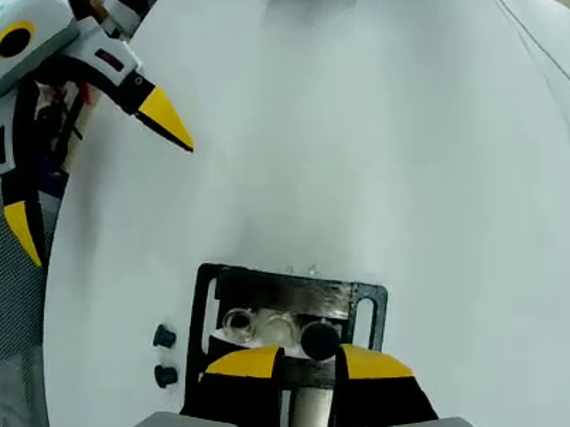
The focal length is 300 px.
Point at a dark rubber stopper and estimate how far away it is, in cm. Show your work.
Pixel: (321, 341)
Endpoints: (301, 341), (340, 341)
Apparent span = 340 - 301 = 39 px
True span ≈ 1.8 cm
Distance = focal length * true span / apparent span = 300 * 1.8 / 39 = 13.8 cm
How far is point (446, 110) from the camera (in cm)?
23.8
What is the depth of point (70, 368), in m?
0.187
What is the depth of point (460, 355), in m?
0.179
